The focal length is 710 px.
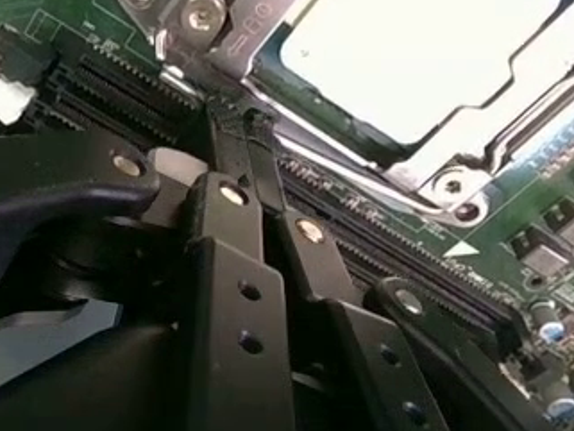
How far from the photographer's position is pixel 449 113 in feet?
0.512

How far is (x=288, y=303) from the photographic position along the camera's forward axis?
11.1cm

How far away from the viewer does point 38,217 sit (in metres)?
0.091

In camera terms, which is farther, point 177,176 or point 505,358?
point 505,358

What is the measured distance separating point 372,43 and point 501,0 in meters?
0.025

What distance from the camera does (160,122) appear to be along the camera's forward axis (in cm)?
15.8

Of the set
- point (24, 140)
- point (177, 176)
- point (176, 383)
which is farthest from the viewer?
point (177, 176)

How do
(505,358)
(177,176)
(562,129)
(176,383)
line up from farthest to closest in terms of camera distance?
(505,358)
(562,129)
(177,176)
(176,383)

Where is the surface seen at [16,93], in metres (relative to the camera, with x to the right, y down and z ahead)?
(-0.054, -0.024, 0.135)

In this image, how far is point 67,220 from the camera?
0.327 feet

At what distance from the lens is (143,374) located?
0.079 meters

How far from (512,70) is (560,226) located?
0.148 ft

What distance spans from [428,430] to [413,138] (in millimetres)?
83

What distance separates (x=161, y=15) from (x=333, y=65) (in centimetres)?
3.6

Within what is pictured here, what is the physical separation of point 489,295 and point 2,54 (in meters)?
0.135

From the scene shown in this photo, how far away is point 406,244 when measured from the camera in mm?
185

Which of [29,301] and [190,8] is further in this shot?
[190,8]

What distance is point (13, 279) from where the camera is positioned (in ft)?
0.329

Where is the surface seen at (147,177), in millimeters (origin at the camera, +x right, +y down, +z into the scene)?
(-22, -6, 110)

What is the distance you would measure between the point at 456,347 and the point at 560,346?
0.107 meters

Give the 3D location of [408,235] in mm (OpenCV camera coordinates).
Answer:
(30, 5, 184)

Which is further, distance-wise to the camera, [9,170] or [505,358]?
[505,358]

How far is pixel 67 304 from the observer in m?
0.105
